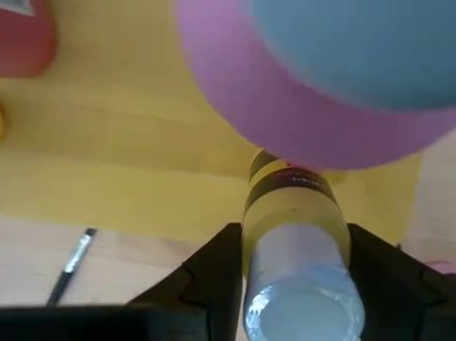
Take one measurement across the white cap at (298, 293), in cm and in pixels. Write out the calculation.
Real size ≈ 2.4 cm
Opposite edges: (247, 293), (357, 293)
Apparent size = 357 - 247 = 110 px
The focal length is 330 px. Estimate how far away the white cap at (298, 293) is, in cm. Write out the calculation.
Depth = focal length × real size / apparent size = 330 × 2.4 / 110 = 7.2 cm
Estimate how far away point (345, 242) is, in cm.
9.4
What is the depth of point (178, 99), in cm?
18.3
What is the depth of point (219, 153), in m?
0.190
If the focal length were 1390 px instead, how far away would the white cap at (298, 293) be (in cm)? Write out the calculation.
Depth = focal length × real size / apparent size = 1390 × 2.4 / 110 = 30.3 cm
